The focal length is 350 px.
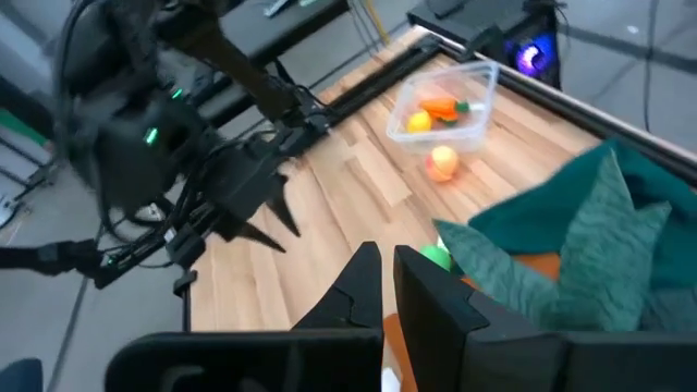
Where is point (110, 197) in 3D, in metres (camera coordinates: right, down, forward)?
(-0.178, 0.000, 0.265)

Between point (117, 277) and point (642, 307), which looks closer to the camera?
point (642, 307)

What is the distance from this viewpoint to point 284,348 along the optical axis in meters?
0.035

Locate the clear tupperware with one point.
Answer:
(445,103)

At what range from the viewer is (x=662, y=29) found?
5.340ft

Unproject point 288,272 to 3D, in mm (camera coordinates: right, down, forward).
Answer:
(-101, 131, 617)

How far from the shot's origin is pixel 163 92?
30.0cm

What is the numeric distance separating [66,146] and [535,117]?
2.000 ft

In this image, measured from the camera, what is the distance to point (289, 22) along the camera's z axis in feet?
3.288

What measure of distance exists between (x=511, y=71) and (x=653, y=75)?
4.516 feet

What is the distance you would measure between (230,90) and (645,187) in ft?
3.480

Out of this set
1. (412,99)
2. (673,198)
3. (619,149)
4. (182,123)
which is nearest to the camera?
(182,123)

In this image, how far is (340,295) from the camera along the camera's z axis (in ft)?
0.235

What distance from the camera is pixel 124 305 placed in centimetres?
226.0

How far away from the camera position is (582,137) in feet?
1.668

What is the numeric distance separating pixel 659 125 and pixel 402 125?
1.329 meters

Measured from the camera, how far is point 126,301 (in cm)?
228.2

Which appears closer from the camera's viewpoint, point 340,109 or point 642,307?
point 642,307
